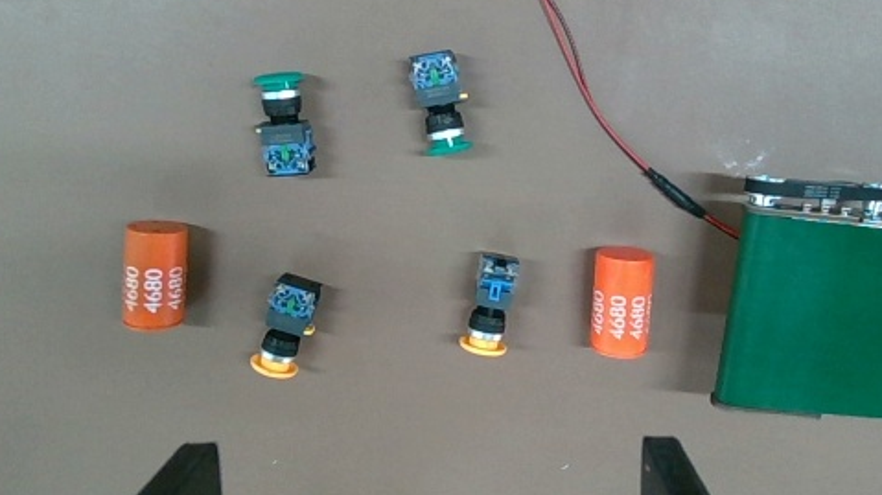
### Could you tell me how long the orange cylinder at [153, 247] is in the real world?
3.3 inches

### For my lab report, what is the width of the orange cylinder at [153, 247]?
1.8 inches

### Along the viewing direction, how far away is the orange cylinder at [153, 247]?
21.5 inches

